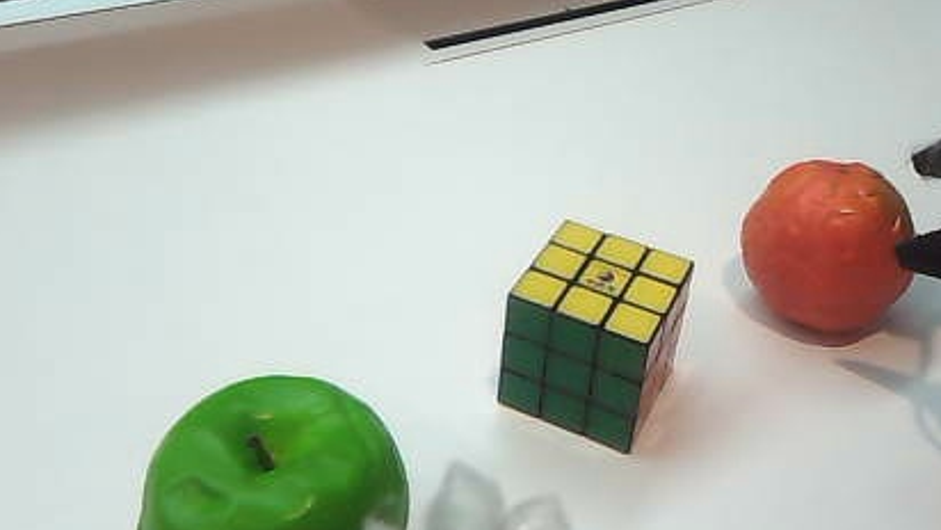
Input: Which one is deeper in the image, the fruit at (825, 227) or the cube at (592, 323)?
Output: fruit
